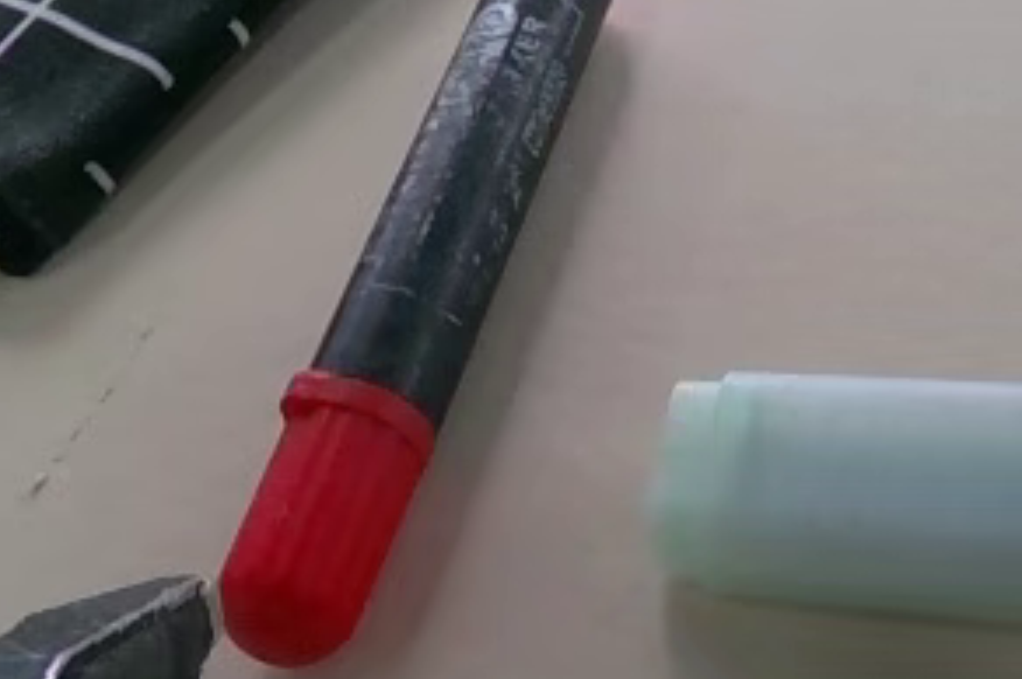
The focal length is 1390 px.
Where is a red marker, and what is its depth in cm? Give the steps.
Position in the image: (369, 404)
Endpoints: (359, 265), (481, 318)
Size in the image = √((481 - 359)² + (318 - 265)²) = 133 px
Actual size ≈ 1.7 cm
Depth = focal length × actual size / size in the image = 1390 × 1.7 / 133 = 17.8 cm
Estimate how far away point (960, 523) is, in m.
0.144
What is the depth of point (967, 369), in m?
0.162
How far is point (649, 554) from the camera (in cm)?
16.0
